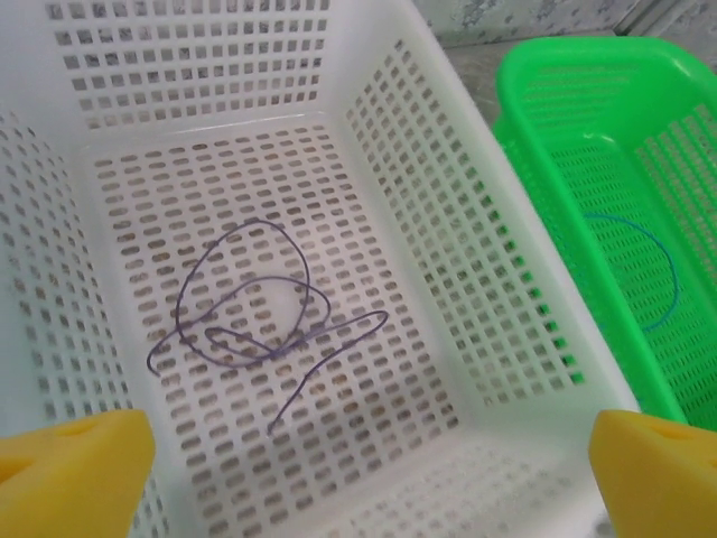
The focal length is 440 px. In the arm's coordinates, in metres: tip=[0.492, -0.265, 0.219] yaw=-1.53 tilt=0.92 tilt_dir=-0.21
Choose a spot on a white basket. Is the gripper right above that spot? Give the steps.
White basket: at (448, 281)
Spot straight below the gripper: (269, 458)
Gap right in the picture ~ 0.108 m
Gap up in the picture ~ 0.113 m
Picture right, in the arm's axes = (cos(yaw), sin(yaw)) = (cos(-1.53), sin(-1.53)) = (0.041, -0.999)
Picture up, in the arm's axes = (-sin(yaw), cos(yaw)) = (0.999, 0.041)
Move = gap right * picture right + gap up * picture up = 0.108 * (0.041, -0.999) + 0.113 * (0.999, 0.041) = (0.117, -0.103) m
Target = tip + move = (0.492, -0.265) + (0.117, -0.103) = (0.609, -0.368) m
Distance to move = sqrt(0.117**2 + (-0.103)**2) = 0.156 m
Lined up (within 0.02 m)? 0.156 >= 0.02, so no
